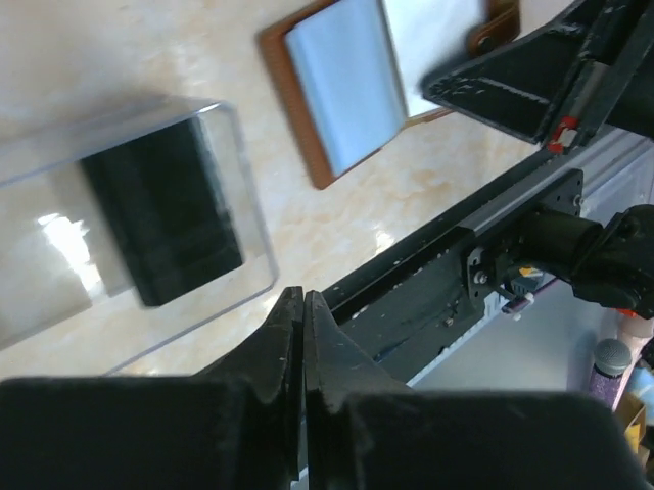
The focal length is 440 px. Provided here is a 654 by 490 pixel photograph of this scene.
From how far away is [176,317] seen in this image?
0.266 metres

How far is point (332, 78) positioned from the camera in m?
0.265

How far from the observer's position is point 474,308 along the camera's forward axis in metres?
0.468

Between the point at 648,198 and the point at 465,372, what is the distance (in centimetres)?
41.6

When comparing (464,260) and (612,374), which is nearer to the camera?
(464,260)

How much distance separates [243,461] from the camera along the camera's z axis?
0.036m

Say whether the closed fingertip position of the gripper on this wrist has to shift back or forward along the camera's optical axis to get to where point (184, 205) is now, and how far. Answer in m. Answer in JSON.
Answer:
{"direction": "forward", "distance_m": 0.058}

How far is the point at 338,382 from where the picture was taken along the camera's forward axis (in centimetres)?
7.4

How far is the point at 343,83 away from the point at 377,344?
0.744ft

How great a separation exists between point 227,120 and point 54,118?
0.086 m

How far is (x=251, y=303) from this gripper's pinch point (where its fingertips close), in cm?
15.6

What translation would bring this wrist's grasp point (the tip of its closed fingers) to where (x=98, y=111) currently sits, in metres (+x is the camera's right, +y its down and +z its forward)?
(-0.100, -0.083, 0.054)

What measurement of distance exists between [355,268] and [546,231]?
0.212 meters

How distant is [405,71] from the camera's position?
0.293m

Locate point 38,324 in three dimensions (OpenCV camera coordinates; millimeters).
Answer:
(-149, 41, 217)

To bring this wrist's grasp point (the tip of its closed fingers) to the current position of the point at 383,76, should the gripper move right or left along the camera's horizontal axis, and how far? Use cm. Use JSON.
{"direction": "right", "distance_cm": 4.5}

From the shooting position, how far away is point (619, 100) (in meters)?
0.248

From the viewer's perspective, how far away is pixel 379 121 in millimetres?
301

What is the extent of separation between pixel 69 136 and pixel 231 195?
0.091 metres

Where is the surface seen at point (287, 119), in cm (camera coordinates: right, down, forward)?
(-2.4, -7.6, 26.7)

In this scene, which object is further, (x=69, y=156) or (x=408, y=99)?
(x=408, y=99)

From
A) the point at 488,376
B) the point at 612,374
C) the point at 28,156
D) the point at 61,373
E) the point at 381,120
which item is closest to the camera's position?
the point at 28,156

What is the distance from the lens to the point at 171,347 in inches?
10.64

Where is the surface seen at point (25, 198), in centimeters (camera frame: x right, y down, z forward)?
(-14.0, -2.2, 19.6)

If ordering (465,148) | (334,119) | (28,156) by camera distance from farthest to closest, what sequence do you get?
(465,148), (334,119), (28,156)

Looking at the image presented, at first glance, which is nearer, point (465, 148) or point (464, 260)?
point (465, 148)
